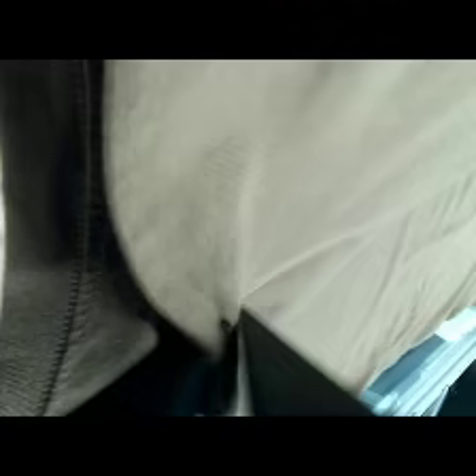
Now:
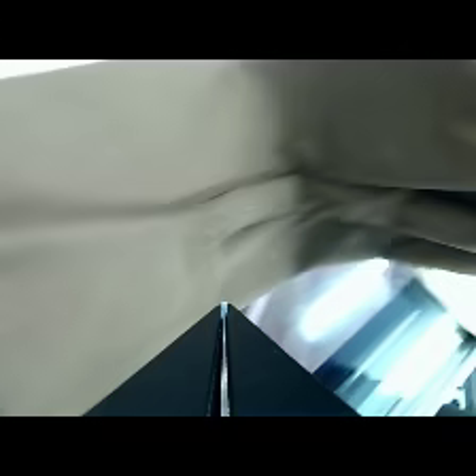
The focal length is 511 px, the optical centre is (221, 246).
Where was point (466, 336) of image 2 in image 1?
out of view
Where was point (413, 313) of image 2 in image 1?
out of view
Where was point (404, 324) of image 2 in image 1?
out of view
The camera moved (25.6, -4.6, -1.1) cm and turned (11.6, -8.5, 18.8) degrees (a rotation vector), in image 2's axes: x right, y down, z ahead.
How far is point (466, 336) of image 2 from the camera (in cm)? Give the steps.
Same point in image 1: out of view, so can't triangulate
Depth by eye ≈ 75.7 cm
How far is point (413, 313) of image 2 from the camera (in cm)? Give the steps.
Same point in image 1: out of view, so can't triangulate
Depth by eye ≈ 65.0 cm
